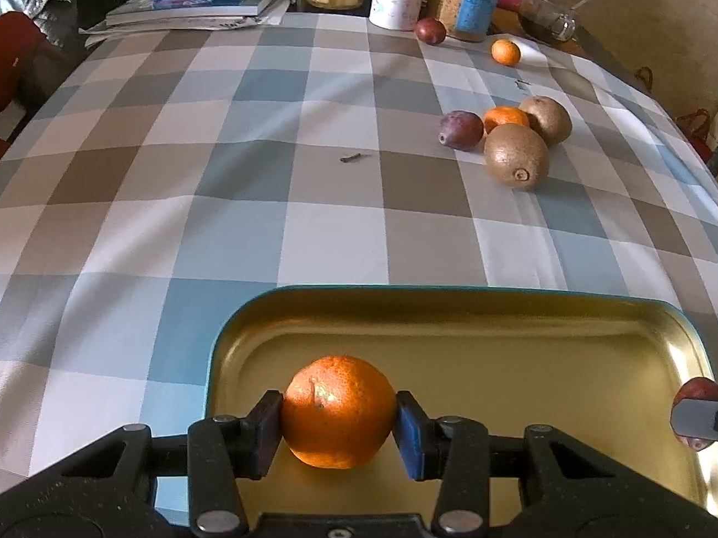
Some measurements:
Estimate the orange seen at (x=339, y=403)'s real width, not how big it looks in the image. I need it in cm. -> 3.9
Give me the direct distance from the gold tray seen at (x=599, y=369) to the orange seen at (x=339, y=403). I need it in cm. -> 18.7
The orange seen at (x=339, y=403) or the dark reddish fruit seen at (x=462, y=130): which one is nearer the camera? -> orange
